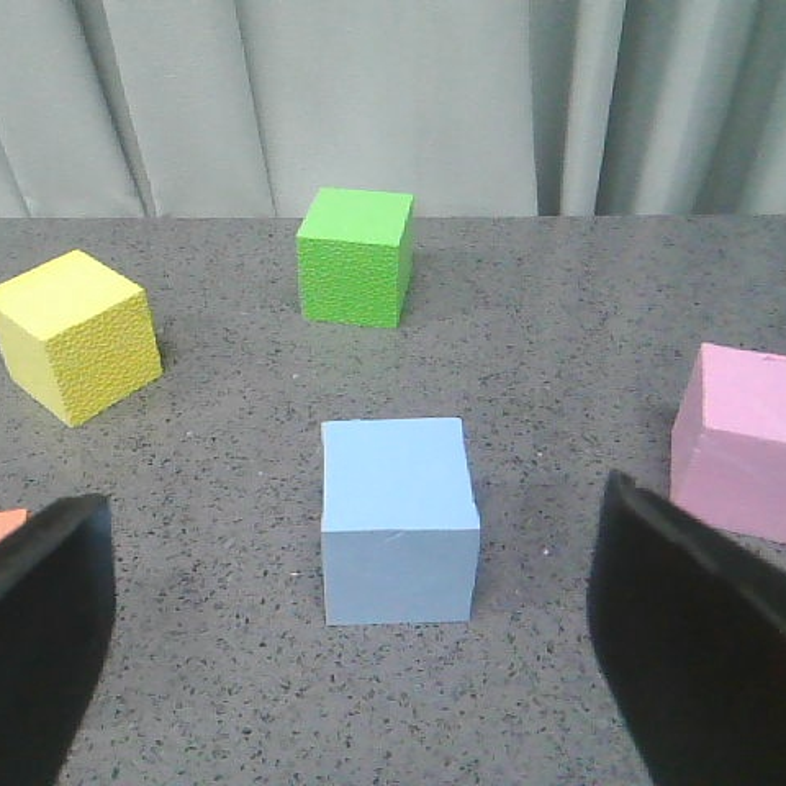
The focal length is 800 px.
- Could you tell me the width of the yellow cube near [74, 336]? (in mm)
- 89 mm.
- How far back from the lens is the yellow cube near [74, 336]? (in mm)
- 401 mm.
